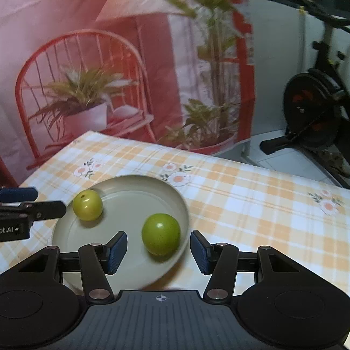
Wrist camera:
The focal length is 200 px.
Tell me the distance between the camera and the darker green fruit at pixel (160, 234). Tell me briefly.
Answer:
0.217 m or so.
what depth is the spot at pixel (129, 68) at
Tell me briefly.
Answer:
About 0.550 m.
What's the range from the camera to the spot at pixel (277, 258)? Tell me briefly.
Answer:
Around 0.077 m.
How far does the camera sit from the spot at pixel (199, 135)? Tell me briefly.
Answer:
Estimated at 0.821 m.
